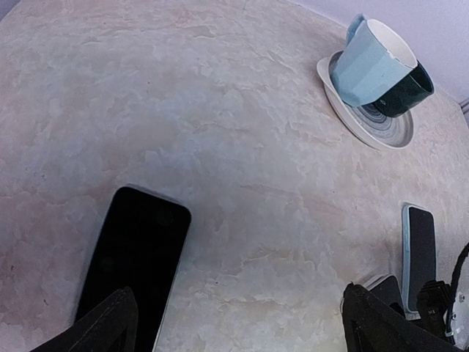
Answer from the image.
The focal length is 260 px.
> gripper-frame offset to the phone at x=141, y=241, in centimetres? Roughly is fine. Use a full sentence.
Measured from the fingertips in gripper coordinates, the phone at x=141, y=241 lies 8 centimetres left, 5 centimetres down and 9 centimetres forward.
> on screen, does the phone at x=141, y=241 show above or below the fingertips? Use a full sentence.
In the picture, the phone at x=141, y=241 is above the fingertips.
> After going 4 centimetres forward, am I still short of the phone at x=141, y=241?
yes
